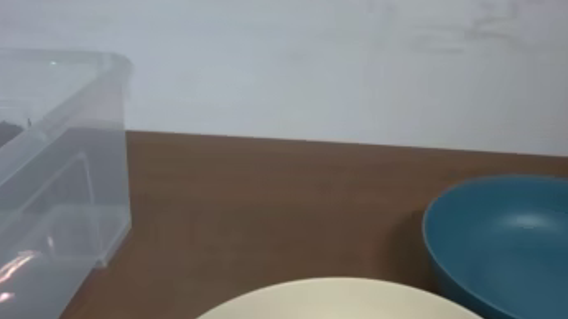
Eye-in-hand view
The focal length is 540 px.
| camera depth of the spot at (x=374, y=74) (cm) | 58.6 |
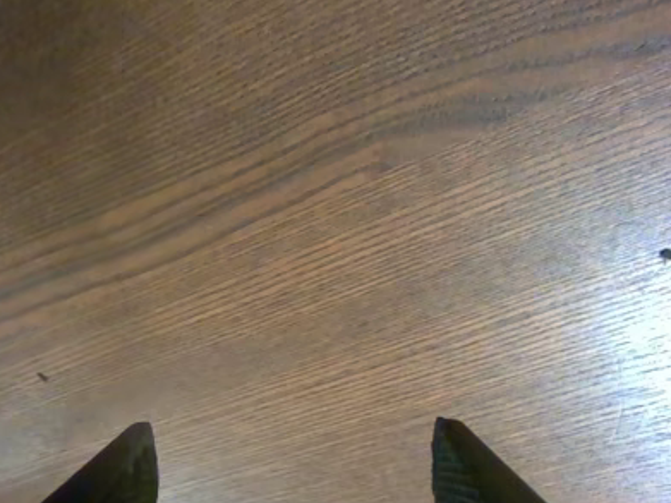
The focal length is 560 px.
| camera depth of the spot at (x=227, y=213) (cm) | 21.5 |
